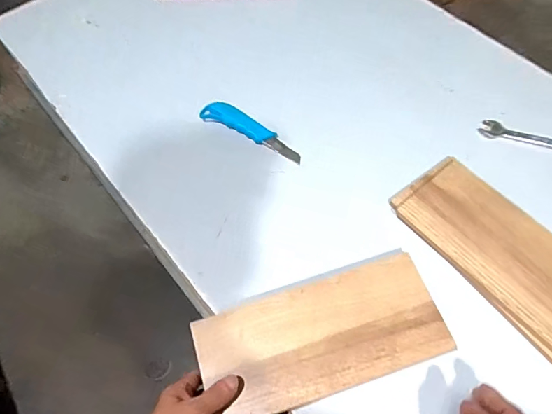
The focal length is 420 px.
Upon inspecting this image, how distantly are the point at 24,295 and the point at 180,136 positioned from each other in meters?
1.254

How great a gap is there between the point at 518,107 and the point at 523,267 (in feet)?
0.976

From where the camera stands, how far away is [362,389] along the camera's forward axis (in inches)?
20.05

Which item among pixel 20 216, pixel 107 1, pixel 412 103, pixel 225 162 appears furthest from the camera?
pixel 20 216

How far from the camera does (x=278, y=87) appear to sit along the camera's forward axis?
79.4 cm

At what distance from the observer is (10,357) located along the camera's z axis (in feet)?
4.962

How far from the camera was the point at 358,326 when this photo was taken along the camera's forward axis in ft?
1.691

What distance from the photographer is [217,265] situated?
591 millimetres

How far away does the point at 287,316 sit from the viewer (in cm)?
52.6

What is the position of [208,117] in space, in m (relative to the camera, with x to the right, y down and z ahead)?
(-0.113, -0.150, 0.710)

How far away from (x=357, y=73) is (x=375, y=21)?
0.124 m

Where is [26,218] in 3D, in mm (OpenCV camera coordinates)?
(-960, 46, 1629)

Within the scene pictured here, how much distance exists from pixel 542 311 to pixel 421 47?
1.683 feet

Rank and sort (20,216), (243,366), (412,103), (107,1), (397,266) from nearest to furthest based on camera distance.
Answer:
1. (243,366)
2. (397,266)
3. (412,103)
4. (107,1)
5. (20,216)

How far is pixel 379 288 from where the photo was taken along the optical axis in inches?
21.10

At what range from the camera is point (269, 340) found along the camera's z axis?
0.515m

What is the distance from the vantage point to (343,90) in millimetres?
797

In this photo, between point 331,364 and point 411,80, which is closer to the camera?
point 331,364

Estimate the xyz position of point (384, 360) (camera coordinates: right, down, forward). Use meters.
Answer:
(0.129, 0.182, 0.497)

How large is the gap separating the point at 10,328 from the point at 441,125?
62.87 inches

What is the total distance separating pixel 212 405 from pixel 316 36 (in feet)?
2.280

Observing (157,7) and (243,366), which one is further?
(157,7)

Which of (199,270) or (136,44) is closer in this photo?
(199,270)
